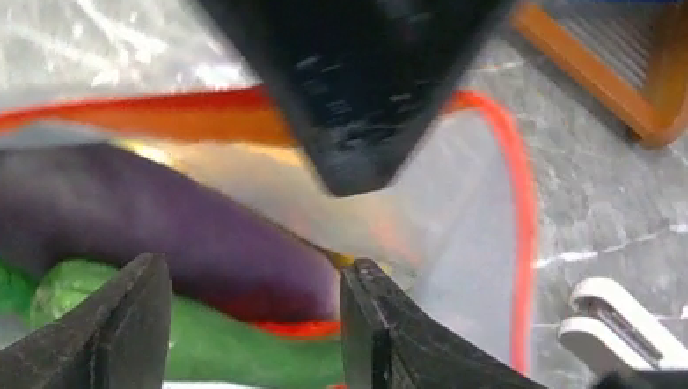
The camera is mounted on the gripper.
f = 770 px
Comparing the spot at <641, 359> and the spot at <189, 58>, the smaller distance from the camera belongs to the spot at <189, 58>.
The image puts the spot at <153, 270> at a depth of 13 cm.
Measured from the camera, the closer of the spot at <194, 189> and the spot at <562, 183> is the spot at <194, 189>.
